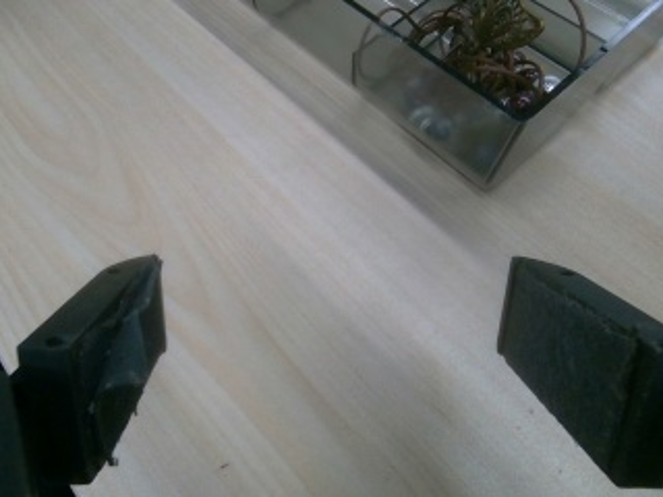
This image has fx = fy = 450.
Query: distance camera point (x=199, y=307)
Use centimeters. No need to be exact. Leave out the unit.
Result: 15
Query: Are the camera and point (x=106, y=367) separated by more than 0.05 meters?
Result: yes
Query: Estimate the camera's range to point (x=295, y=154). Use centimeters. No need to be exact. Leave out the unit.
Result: 17
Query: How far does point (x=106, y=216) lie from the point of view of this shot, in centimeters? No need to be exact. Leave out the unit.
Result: 16
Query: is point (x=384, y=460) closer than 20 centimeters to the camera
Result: yes
